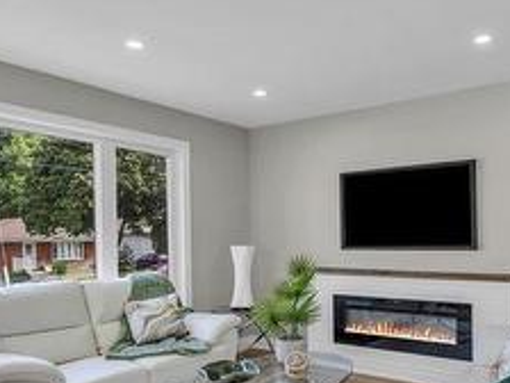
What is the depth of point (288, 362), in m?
2.671
